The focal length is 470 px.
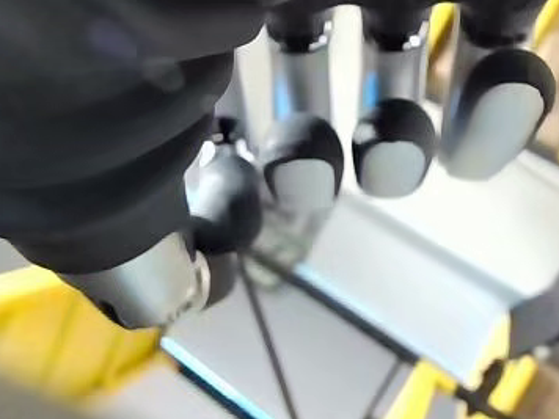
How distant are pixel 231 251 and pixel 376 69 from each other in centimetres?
6.0

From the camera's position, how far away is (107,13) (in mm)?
50

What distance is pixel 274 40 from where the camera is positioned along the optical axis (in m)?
0.118

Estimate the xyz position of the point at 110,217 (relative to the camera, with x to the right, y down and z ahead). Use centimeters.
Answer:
(-2.4, 0.1, 7.1)

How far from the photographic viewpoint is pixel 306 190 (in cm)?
11.8

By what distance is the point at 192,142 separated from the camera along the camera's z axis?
0.073m

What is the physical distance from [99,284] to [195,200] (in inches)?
1.23

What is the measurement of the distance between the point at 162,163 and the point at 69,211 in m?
0.014

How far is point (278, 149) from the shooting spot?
0.114 meters

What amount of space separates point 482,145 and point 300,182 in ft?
0.151

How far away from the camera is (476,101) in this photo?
0.103 meters

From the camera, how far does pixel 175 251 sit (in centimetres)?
9.6

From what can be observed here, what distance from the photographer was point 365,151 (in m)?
0.123

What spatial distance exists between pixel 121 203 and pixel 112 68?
0.071 ft

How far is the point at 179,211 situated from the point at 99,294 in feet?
0.076

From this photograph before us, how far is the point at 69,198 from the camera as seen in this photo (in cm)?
6.7

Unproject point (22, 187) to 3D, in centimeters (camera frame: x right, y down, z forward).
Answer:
(-3.2, -0.3, 6.3)

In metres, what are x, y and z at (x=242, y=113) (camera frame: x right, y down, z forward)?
(-0.009, -0.024, 0.120)
